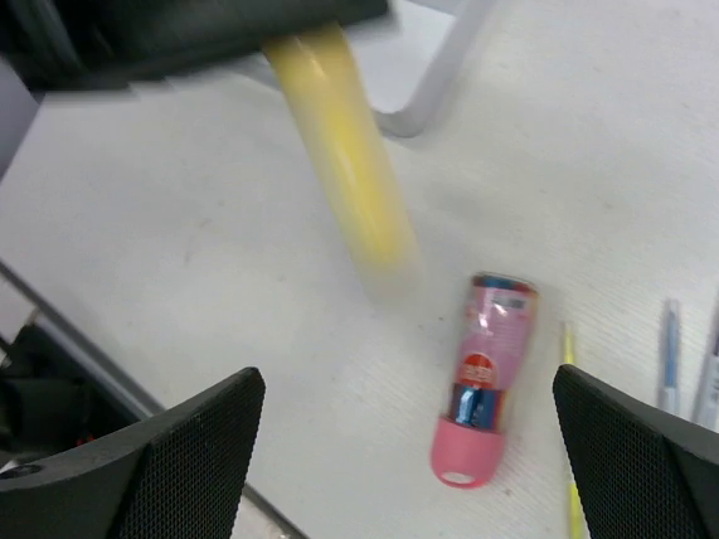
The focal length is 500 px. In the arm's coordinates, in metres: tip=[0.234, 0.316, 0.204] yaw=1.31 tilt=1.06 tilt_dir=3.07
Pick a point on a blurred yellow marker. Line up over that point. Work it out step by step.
Blurred yellow marker: at (349, 171)
Going straight down, the gripper lands at: (495, 378)
Error right in the image ≈ -0.015 m
Error up in the image ≈ 0.060 m
Image right, in the arm's axes = (cos(yaw), sin(yaw)) = (cos(1.31), sin(1.31)) = (0.258, 0.966)
Image up, in the arm's axes = (-sin(yaw), cos(yaw)) = (-0.966, 0.258)
Move = error right × image right + error up × image up = -0.015 × (0.258, 0.966) + 0.060 × (-0.966, 0.258) = (-0.062, 0.001) m
New position = tip + move = (0.234, 0.316) + (-0.062, 0.001) = (0.172, 0.317) m
Length of the move = √((-0.062)² + 0.001²) = 0.062 m
Lined up already (within 0.02 m)? 0.062 ≥ 0.02, so no
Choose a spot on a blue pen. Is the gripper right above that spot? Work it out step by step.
Blue pen: at (669, 357)
Going straight down, the gripper lands at: (495, 378)
Error right in the image ≈ 0.099 m
Error up in the image ≈ 0.012 m
Image right, in the arm's axes = (cos(yaw), sin(yaw)) = (cos(1.31), sin(1.31)) = (0.258, 0.966)
Image up, in the arm's axes = (-sin(yaw), cos(yaw)) = (-0.966, 0.258)
Move = error right × image right + error up × image up = 0.099 × (0.258, 0.966) + 0.012 × (-0.966, 0.258) = (0.014, 0.099) m
New position = tip + move = (0.234, 0.316) + (0.014, 0.099) = (0.248, 0.415) m
Length of the move = √(0.014² + 0.099²) = 0.100 m
Lined up (within 0.02 m)? 0.100 ≥ 0.02, so no
